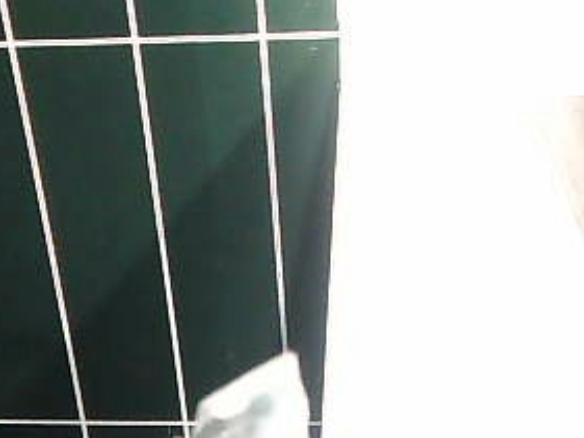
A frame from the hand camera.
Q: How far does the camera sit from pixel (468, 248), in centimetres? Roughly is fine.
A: 34 cm
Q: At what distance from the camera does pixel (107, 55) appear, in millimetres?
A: 572 mm
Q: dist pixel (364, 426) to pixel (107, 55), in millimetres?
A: 370 mm
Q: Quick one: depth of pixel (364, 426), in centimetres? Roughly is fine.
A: 26 cm
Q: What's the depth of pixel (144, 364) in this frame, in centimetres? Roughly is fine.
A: 70 cm
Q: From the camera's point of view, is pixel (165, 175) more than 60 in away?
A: No
